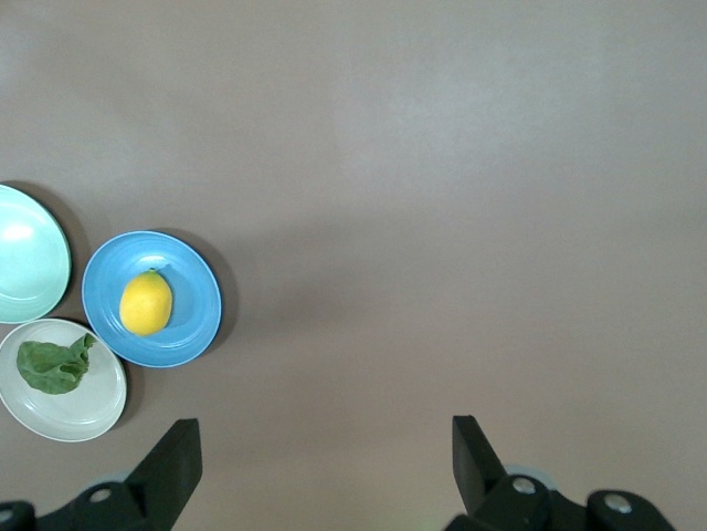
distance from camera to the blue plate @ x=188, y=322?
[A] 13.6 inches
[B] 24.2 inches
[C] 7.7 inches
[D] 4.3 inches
B
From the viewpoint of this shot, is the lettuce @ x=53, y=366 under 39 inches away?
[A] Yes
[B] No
A
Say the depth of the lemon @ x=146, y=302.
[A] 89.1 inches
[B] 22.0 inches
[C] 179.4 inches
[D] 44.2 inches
B
